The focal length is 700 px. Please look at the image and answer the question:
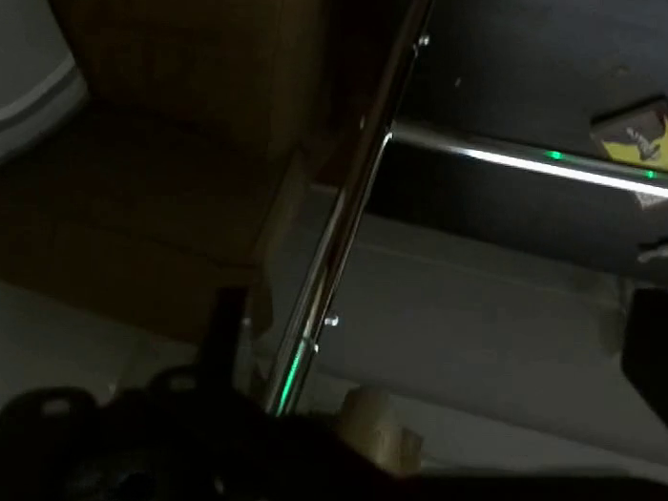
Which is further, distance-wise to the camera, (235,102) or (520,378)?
(520,378)

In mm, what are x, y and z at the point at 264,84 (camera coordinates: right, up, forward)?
(-114, 270, 1130)

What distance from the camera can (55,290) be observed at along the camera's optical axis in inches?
49.17

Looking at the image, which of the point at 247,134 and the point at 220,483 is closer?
the point at 220,483

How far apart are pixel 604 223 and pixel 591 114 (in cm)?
23.8

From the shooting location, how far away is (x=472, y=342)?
1.570 m

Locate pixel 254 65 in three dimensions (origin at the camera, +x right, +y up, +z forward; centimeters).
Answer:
(-12.8, 29.5, 110.4)

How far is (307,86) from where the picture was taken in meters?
1.269

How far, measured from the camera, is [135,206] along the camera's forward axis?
3.904 ft

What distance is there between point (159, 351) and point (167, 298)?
232mm

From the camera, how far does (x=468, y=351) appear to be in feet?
5.097

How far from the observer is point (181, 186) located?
4.000 feet

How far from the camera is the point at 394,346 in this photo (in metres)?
1.553

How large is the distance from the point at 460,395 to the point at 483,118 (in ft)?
2.171

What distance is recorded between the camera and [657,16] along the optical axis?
86.0cm

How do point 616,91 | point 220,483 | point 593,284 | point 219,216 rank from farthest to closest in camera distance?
point 593,284 > point 219,216 > point 616,91 > point 220,483

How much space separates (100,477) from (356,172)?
1.626 ft

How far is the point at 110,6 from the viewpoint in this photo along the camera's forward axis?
108.6 cm

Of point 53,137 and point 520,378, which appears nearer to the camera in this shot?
point 53,137

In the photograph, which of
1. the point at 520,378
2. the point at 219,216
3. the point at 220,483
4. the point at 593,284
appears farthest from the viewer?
the point at 593,284

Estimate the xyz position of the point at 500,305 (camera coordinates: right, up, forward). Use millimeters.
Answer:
(383, -128, 1643)

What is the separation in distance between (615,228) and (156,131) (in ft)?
2.680

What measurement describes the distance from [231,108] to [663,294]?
1094 mm
